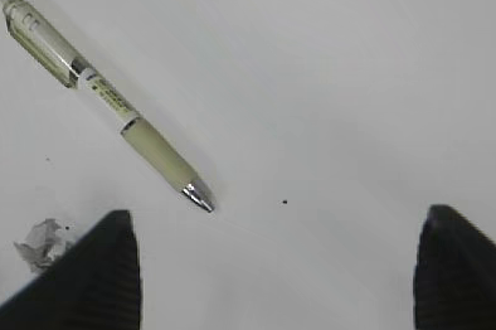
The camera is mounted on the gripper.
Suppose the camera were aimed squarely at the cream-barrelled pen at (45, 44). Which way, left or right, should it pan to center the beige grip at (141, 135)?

right

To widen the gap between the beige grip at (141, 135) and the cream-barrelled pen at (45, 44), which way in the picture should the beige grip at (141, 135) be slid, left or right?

right

